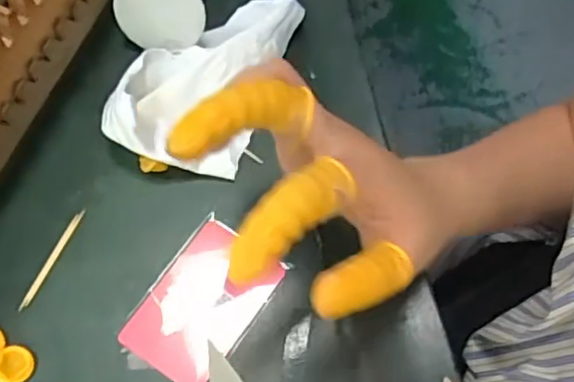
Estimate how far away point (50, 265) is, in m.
0.34
